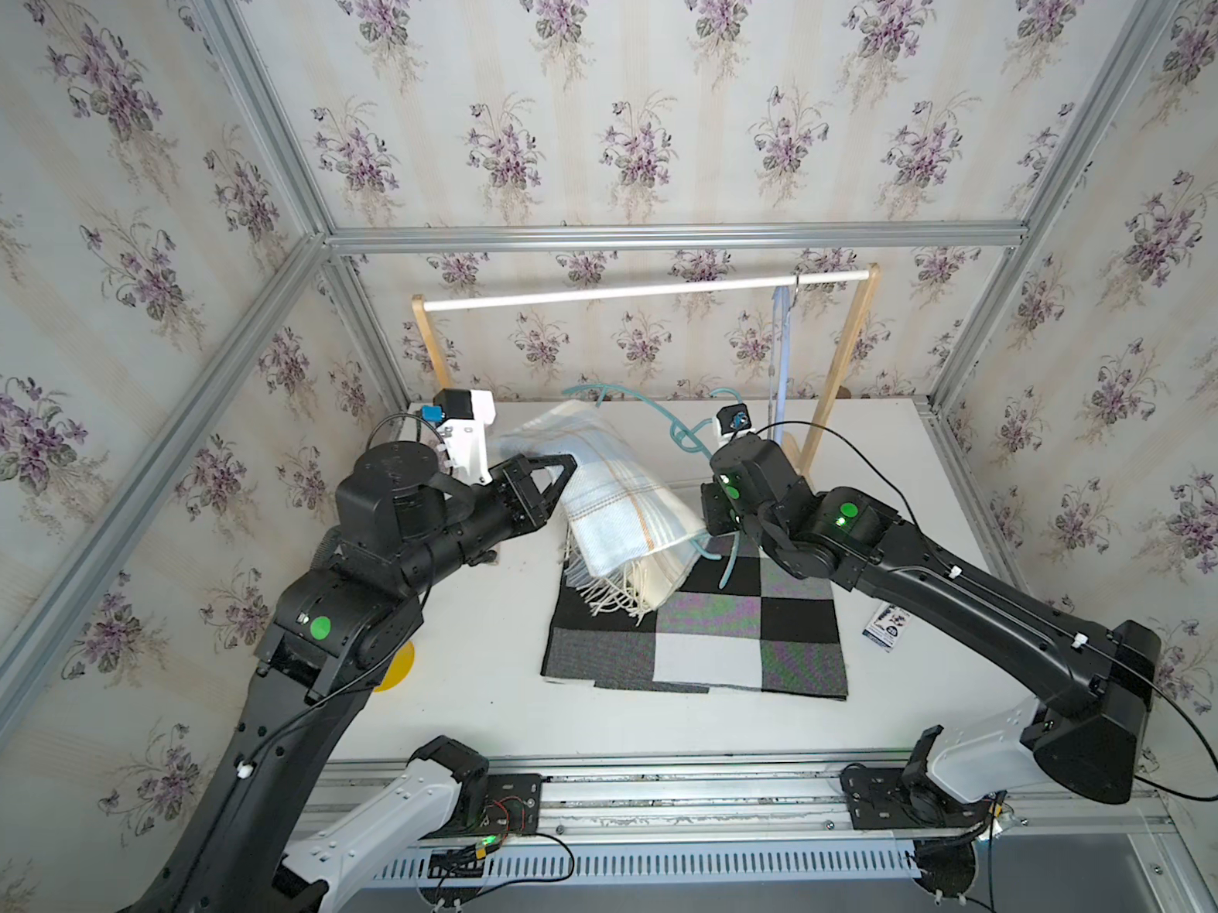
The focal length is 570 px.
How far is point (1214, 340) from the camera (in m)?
0.695
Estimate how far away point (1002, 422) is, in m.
1.073
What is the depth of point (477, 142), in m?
0.878
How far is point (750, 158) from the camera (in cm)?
90.2
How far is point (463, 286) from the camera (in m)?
1.072
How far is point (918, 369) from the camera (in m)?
1.230
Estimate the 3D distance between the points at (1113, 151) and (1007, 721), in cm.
82.7
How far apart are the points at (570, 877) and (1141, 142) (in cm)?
123.1
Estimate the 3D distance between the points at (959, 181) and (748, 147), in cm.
35.4
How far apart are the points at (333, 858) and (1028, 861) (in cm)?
81.3
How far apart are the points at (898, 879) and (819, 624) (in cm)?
32.9
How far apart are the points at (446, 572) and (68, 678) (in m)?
0.439
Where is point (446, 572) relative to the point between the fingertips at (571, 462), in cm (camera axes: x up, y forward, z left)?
-8.8, -12.3, 8.5
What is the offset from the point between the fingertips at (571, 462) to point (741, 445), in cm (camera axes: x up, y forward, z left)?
1.7, -2.7, -17.2
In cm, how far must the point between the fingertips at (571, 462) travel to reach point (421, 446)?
18.4
